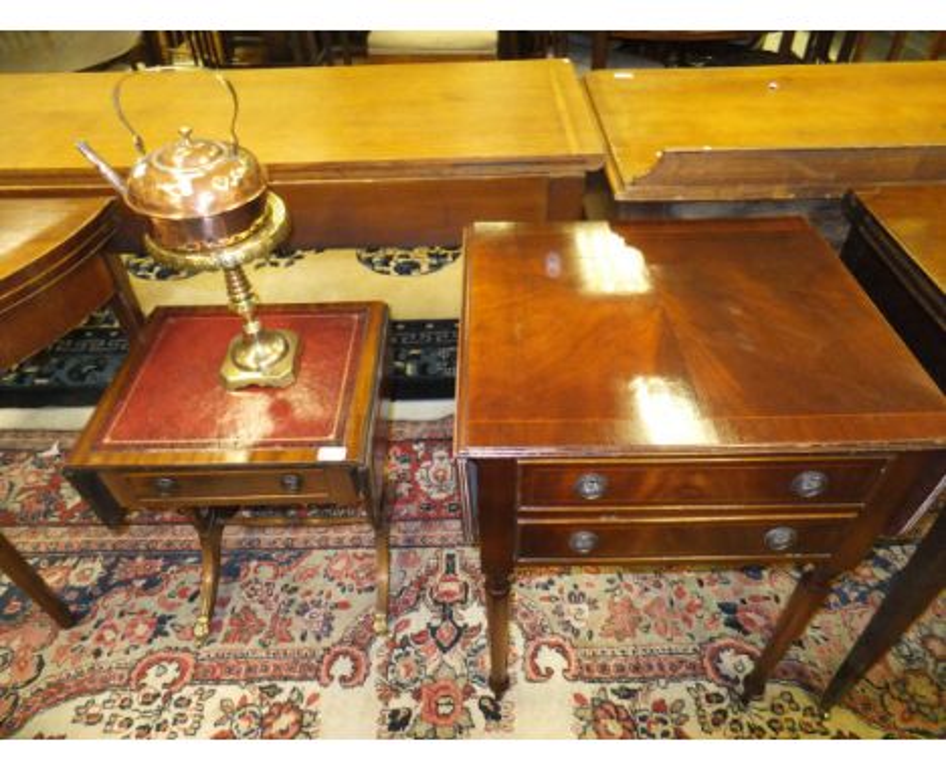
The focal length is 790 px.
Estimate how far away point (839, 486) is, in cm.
92.3
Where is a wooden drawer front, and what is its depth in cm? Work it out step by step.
Pixel: (698, 484)
Endpoints: (520, 488), (876, 475)
Size in the image = sqrt((876 - 520)^2 + (488 - 475)^2) = 356 px
Real size ≈ 41.5 cm
Distance from the camera = focal length * real size / size in the image = 790 * 41.5 / 356 = 92.1 cm
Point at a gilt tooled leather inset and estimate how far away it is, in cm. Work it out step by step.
Pixel: (245, 413)
Endpoints: (114, 411), (356, 364)
Size in the image = sqrt((356 - 114)^2 + (411 - 364)^2) = 247 px
Real size ≈ 36.9 cm
Distance from the camera = focal length * real size / size in the image = 790 * 36.9 / 247 = 118.0 cm
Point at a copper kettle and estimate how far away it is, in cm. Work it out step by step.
Pixel: (191, 182)
Endpoints: (77, 142), (259, 225)
Size in the image = sqrt((259 - 77)^2 + (225 - 142)^2) = 200 px
Real size ≈ 25.2 cm
Distance from the camera = focal length * real size / size in the image = 790 * 25.2 / 200 = 99.5 cm
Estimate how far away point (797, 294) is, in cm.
103.2
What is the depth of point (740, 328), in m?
0.98
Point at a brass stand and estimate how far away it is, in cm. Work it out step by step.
Pixel: (253, 340)
Endpoints: (231, 243), (265, 384)
Size in the image = sqrt((265 - 231)^2 + (384 - 243)^2) = 145 px
Real size ≈ 22.0 cm
Distance from the camera = focal length * real size / size in the image = 790 * 22.0 / 145 = 119.9 cm
